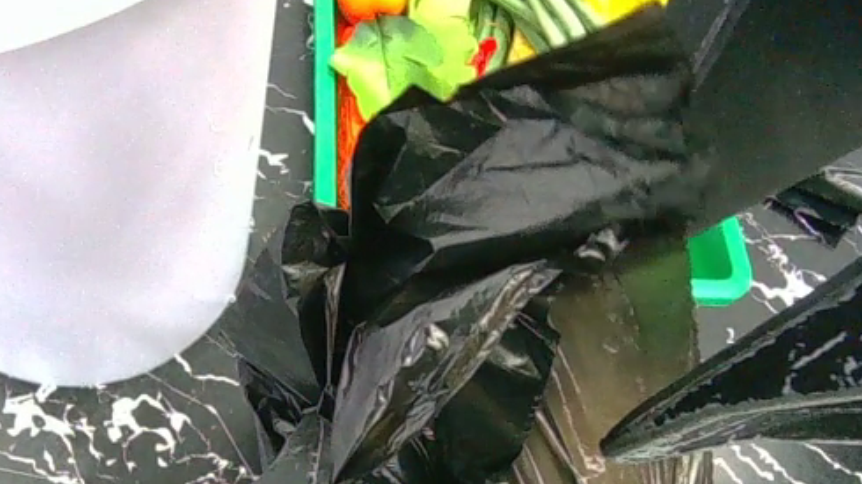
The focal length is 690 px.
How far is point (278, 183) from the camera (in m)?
0.447
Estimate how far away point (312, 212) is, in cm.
13.1
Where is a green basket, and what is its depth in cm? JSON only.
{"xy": [718, 264], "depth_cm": 39.3}
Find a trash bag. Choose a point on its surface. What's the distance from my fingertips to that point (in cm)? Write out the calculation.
Where the fingertips would meet: at (331, 431), depth: about 14.9 cm
Trash bag: at (394, 317), depth: about 10.9 cm
Forward = object depth - fingertip depth = 10.9 - 14.9 = -4.0 cm
Right of the fingertips: about 1.1 cm
Down from the fingertips: about -2.3 cm
Total distance = sqrt(forward^2 + right^2 + down^2) = sqrt((-4.0)^2 + 1.1^2 + (-2.3)^2) = 4.7 cm
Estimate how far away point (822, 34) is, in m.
0.094
